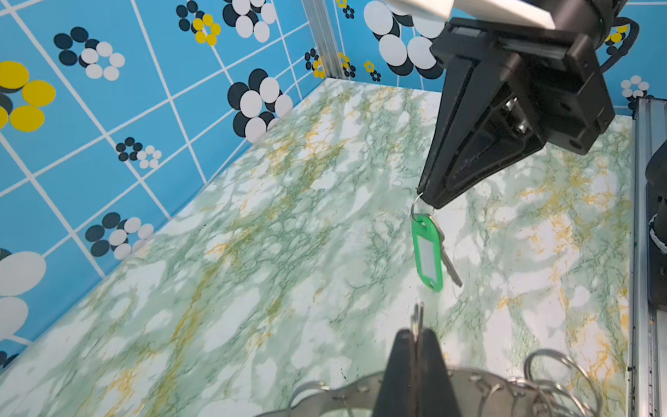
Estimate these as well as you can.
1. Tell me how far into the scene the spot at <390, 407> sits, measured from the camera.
73 millimetres
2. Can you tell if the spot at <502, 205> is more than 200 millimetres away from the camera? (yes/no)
Yes
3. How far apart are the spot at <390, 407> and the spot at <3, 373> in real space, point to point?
705 millimetres
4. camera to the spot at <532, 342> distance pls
402 millimetres
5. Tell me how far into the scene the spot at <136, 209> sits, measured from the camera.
721 millimetres
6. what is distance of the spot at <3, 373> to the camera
621 millimetres
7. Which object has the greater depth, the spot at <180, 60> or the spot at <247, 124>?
The spot at <247, 124>
